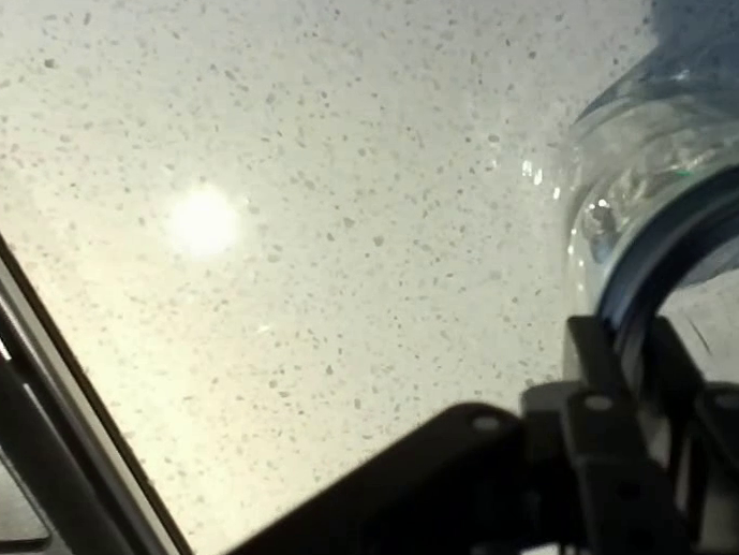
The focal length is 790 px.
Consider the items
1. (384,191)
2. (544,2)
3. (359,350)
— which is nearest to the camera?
(544,2)

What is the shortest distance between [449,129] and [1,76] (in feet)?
0.549

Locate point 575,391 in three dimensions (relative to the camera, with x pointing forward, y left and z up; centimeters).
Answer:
(13.2, -3.5, -2.0)

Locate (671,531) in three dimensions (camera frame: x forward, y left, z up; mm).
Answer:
(86, -35, -29)

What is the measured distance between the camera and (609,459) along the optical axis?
0.333 feet

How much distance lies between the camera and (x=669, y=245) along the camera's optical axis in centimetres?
15.1

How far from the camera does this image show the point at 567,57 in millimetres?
300

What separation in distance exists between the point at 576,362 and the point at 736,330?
0.727 feet

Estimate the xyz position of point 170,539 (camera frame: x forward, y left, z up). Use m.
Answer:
(0.366, 0.088, -0.118)

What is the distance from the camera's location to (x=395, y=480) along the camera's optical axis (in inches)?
4.17

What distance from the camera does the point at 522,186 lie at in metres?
0.316

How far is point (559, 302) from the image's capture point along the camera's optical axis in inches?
12.99

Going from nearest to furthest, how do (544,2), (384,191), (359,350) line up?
(544,2) < (384,191) < (359,350)

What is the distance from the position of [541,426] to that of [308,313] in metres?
0.217

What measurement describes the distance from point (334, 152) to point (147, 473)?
6.55 inches

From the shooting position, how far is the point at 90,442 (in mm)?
344

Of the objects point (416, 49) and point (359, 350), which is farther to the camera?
point (359, 350)

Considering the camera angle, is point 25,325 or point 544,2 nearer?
point 544,2

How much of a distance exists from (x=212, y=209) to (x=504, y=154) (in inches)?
4.67

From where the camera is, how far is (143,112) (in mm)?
315

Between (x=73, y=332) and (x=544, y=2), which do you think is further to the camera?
(x=73, y=332)

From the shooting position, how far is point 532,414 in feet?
0.429

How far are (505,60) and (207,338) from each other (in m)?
0.167
